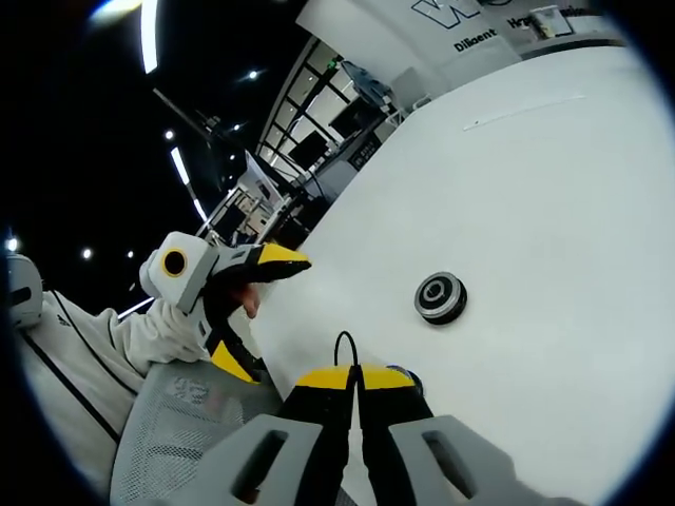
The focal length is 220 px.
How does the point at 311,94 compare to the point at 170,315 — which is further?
the point at 311,94

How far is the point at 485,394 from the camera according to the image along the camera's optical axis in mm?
101

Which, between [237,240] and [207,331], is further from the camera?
[237,240]

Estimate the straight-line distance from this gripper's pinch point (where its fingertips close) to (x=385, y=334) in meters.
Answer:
0.086

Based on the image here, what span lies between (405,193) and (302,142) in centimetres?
259.9

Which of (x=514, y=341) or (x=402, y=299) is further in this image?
(x=402, y=299)

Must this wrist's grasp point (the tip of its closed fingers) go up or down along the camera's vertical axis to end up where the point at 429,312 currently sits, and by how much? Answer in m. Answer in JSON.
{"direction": "up", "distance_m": 0.020}

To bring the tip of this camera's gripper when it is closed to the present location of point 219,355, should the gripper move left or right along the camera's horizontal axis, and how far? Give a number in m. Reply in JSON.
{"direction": "left", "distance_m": 0.113}

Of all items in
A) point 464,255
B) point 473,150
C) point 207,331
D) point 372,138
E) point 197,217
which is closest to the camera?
point 207,331

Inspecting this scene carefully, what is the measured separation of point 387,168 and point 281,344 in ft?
1.611

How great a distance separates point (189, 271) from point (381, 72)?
2.613 m

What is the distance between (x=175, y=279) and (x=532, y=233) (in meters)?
0.329

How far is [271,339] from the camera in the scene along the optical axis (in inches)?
15.47

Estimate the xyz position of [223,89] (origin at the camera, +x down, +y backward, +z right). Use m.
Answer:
(-2.608, -2.265, -1.933)

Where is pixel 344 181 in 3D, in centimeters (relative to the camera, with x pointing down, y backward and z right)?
(-82.4, -229.7, -4.9)

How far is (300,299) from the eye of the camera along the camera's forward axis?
41.0 cm

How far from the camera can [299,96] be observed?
327.6 centimetres

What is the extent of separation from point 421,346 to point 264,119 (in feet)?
16.163

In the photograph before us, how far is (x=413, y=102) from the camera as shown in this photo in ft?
6.073

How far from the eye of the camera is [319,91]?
3057 millimetres

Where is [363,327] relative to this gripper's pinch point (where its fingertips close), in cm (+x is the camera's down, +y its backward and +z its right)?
(1.3, -11.0, 1.2)

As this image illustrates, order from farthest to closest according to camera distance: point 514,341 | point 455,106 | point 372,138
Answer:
1. point 372,138
2. point 455,106
3. point 514,341

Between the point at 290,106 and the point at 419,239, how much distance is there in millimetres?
4579

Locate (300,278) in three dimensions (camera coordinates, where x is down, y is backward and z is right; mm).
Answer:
(45, -487, -108)

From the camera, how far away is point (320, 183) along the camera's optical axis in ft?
8.070

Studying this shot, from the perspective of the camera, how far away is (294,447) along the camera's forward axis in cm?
4.2

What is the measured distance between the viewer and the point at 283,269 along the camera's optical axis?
0.627 ft
